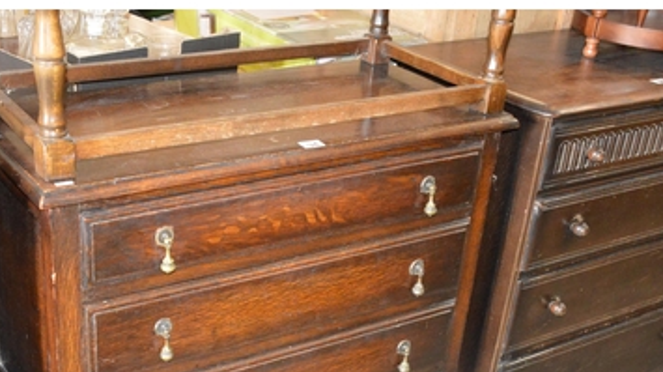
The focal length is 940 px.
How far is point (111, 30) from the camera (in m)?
2.709
